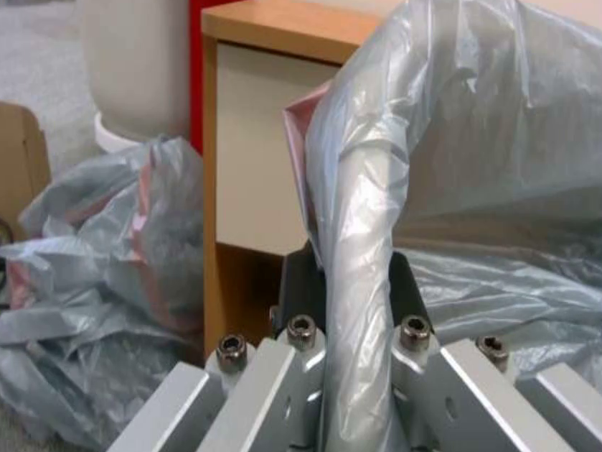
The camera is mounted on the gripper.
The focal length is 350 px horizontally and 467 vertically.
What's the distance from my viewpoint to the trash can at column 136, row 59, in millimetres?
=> Approx. 854 millimetres.
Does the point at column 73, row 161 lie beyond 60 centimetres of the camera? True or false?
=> True.
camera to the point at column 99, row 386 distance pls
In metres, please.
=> Approx. 0.39 metres.
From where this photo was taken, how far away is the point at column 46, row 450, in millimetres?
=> Approx. 452 millimetres.
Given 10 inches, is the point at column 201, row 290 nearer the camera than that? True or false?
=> False.
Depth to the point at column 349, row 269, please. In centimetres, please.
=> Approx. 11 centimetres.
